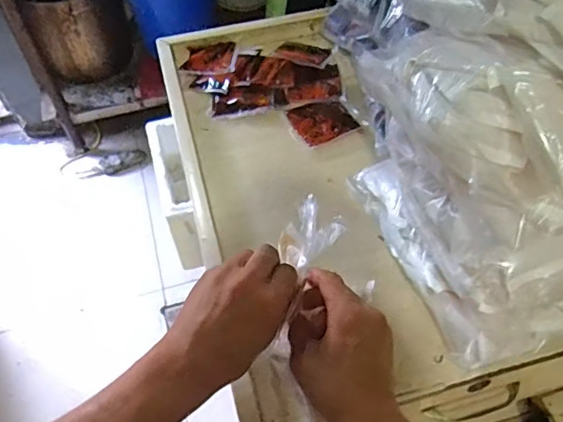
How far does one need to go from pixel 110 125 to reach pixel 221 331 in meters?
1.959

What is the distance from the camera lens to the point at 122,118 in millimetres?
2124

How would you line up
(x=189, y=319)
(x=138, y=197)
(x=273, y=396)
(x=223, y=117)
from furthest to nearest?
(x=138, y=197), (x=223, y=117), (x=273, y=396), (x=189, y=319)

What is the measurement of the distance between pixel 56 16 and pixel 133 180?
64.4 centimetres

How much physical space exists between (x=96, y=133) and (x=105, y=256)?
0.614 meters

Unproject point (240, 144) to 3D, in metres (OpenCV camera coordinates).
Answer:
(-0.056, -0.090, 0.689)

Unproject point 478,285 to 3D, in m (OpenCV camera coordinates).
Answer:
(0.169, 0.064, 0.441)

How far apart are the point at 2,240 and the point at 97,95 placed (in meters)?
0.663

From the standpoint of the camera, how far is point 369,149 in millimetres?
671

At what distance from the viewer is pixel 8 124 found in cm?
228.7

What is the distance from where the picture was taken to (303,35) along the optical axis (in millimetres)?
839

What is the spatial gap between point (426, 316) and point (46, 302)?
152.8cm

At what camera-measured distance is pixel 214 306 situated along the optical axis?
0.377 m

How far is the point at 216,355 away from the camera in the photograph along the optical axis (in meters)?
0.378

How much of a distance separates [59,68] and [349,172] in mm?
1647

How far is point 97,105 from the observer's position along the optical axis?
78.75 inches

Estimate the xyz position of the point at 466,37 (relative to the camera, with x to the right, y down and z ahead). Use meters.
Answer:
(0.141, -0.132, 0.391)

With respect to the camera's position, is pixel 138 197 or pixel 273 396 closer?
pixel 273 396

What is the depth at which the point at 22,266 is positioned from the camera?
6.013ft

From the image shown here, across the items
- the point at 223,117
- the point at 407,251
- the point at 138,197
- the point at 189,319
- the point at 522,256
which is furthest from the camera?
the point at 138,197

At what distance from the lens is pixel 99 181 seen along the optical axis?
2.053 m

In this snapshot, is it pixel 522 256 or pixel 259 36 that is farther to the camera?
pixel 259 36

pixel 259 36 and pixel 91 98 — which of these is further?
pixel 91 98
